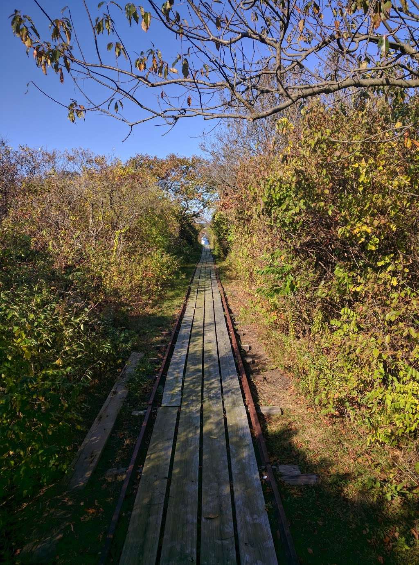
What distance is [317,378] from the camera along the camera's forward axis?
4898 mm

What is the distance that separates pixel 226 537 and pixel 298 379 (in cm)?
327

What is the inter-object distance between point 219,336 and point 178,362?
1.82 meters

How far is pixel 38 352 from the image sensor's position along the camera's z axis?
14.1 feet

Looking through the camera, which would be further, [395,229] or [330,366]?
[330,366]

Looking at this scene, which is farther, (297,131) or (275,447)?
(297,131)

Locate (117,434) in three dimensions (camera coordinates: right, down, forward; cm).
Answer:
(-129, 213, 446)

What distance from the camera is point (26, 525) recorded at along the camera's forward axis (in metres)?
2.99

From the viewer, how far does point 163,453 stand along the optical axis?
3955 mm

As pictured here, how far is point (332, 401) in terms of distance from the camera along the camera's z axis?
444cm

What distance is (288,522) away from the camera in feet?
10.1

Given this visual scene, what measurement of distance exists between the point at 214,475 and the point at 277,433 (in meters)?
1.27

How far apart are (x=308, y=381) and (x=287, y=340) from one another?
138 cm

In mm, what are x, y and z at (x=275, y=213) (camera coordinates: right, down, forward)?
(1029, -1067, 4965)

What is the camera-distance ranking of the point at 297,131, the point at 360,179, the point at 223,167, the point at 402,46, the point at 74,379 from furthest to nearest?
the point at 223,167, the point at 297,131, the point at 74,379, the point at 360,179, the point at 402,46

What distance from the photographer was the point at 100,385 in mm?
5742

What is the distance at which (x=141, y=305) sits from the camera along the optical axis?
10305 mm

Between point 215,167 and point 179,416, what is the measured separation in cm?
1358

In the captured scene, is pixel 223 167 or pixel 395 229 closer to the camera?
pixel 395 229

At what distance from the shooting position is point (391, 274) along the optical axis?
12.6 ft

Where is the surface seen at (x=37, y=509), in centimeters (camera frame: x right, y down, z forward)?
(-172, 227, 318)

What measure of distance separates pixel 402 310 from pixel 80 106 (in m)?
4.11

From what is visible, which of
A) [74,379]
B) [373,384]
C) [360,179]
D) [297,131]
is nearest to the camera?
[360,179]
